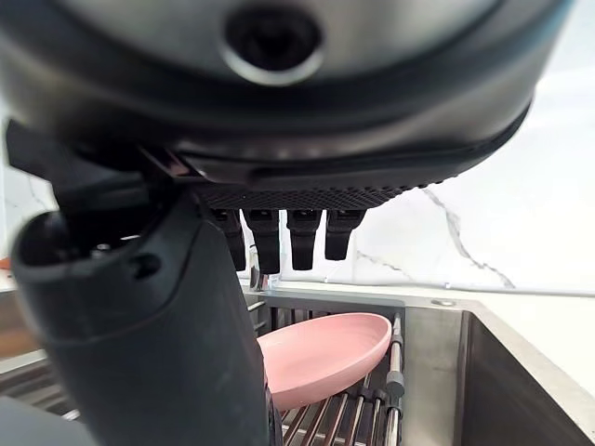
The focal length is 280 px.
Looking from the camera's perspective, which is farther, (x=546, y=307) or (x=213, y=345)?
(x=546, y=307)

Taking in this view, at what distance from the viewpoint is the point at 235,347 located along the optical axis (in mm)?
70

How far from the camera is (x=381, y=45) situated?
4.4cm

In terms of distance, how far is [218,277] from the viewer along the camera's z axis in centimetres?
6.7

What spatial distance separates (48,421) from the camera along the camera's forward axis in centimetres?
14.4

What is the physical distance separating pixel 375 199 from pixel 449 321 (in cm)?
30.7

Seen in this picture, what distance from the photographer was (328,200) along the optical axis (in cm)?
8.9

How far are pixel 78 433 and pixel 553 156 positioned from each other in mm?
584

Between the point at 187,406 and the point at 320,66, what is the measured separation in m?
0.072

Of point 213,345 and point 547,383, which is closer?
point 213,345

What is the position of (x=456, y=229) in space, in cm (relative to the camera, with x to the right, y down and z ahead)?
(26.0, -0.6, 45.4)

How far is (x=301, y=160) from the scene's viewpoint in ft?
0.197

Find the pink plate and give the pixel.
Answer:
[326,357]

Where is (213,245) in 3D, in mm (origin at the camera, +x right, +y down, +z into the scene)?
(-20, 3, 66)

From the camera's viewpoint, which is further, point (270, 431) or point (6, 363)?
point (6, 363)

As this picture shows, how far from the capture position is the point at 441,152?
6.3 centimetres

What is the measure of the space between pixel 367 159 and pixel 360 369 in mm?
217

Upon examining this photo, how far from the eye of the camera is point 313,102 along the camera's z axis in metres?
0.049
